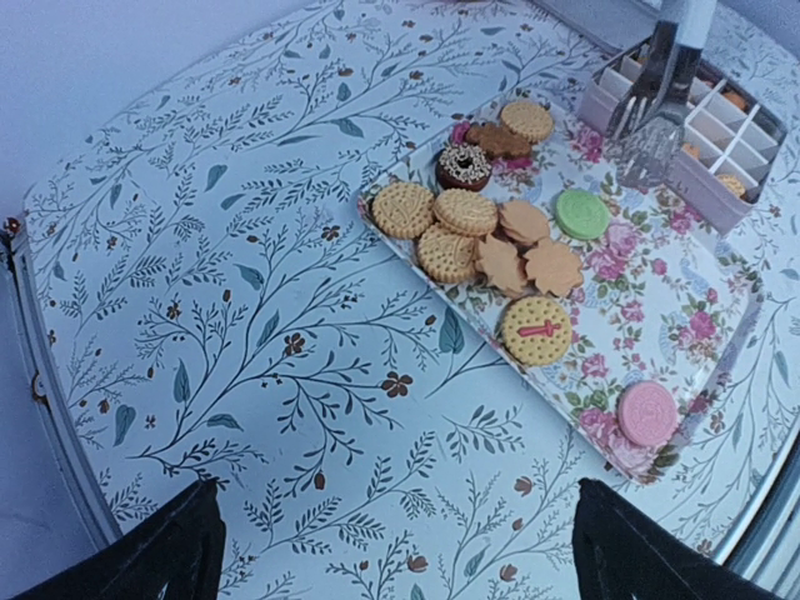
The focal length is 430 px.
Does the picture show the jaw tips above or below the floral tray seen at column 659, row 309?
In the picture, the jaw tips are below the floral tray seen at column 659, row 309.
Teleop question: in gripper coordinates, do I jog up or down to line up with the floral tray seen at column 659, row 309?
It's down.
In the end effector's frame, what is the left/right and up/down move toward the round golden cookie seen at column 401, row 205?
Roughly 0.003 m right and 0.013 m up.
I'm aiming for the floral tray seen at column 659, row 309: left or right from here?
Confirmed: right.
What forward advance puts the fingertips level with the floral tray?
Approx. 0.183 m.
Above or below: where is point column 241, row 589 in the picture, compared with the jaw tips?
Point column 241, row 589 appears below the jaw tips in the picture.
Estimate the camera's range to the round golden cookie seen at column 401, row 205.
I'd estimate 0.309 m.
